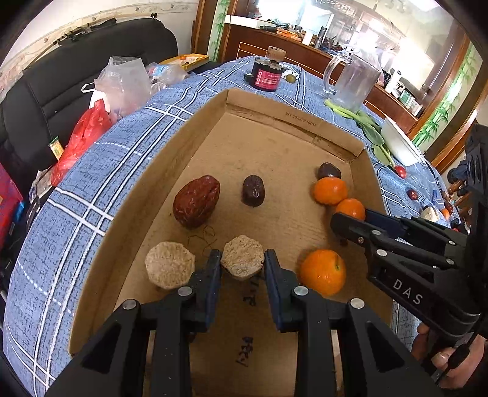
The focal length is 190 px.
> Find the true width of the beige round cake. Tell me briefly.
In reality, the beige round cake is 27 mm wide.
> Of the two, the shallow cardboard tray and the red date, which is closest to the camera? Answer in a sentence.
Of the shallow cardboard tray and the red date, the shallower in depth is the red date.
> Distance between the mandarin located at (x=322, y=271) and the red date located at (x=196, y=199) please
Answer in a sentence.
The estimated distance from the red date to the mandarin is 98 mm.
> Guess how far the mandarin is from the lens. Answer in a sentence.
From the viewpoint of this photo, the mandarin is 112 mm away.
